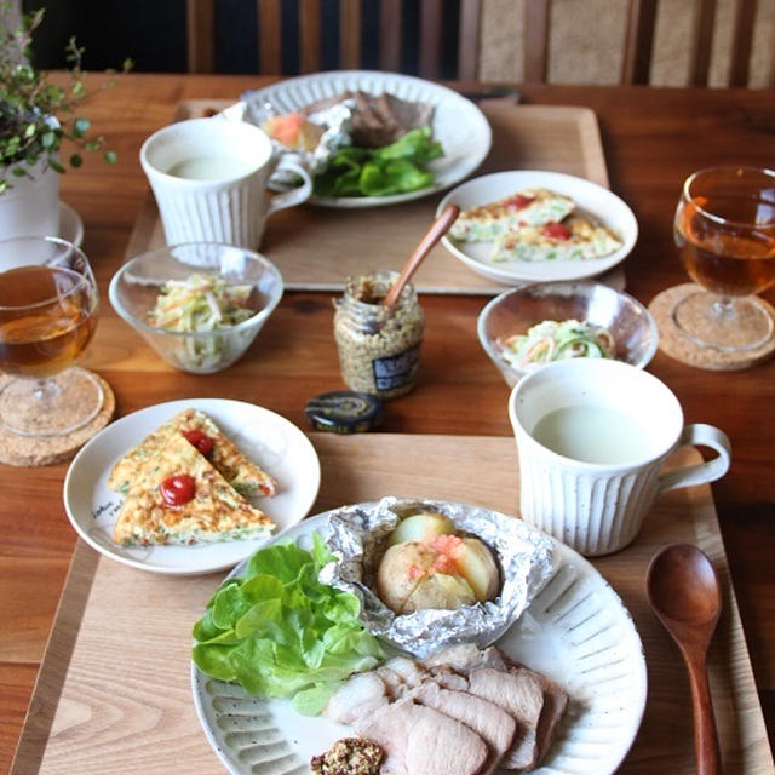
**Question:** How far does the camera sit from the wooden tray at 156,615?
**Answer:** Roughly 950 mm.

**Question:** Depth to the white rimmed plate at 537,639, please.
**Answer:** Roughly 925 mm.

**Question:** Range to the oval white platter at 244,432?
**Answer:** Roughly 1066 mm.

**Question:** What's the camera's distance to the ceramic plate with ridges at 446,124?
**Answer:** Roughly 1399 mm.

